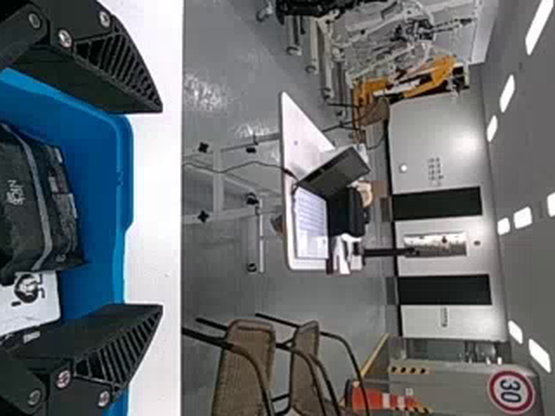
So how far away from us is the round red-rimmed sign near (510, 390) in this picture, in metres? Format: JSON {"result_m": 3.941}
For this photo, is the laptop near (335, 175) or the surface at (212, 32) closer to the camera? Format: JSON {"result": "laptop near (335, 175)"}
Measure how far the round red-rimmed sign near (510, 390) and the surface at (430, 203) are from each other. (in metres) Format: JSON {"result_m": 4.881}
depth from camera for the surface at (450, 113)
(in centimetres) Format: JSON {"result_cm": 805.9}
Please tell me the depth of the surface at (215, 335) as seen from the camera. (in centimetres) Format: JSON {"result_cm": 201.6}
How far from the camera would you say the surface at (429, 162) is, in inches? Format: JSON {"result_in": 323.7}
